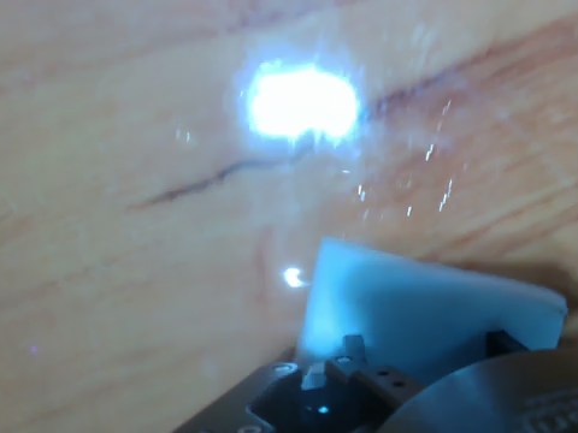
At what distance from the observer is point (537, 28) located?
21.7 cm

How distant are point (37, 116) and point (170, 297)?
94mm

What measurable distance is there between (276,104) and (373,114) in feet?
0.14

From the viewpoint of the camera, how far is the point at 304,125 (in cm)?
22.8

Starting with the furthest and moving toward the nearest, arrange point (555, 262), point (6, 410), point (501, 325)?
1. point (6, 410)
2. point (555, 262)
3. point (501, 325)

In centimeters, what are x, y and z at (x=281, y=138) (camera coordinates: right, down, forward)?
(-0.3, -3.3, 22.9)

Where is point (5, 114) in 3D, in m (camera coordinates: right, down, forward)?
(-0.118, -0.042, 0.239)

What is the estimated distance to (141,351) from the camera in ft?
0.79

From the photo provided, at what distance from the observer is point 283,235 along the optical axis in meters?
0.23

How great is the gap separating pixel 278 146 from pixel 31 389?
0.15m

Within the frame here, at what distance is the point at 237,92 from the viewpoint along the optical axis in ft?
0.75

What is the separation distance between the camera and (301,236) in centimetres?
23.1

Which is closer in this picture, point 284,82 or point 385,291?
point 385,291

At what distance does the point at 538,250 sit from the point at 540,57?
0.264 ft

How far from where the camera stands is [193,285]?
9.32 inches

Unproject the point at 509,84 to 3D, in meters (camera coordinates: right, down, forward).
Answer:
(0.091, -0.055, 0.220)

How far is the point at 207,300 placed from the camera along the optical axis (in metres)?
0.24

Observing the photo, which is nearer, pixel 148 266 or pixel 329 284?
pixel 329 284

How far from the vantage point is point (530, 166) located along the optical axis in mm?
221

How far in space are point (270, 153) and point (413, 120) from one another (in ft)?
0.20

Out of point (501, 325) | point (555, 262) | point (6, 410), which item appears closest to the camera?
point (501, 325)

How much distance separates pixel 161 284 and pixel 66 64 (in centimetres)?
10.0
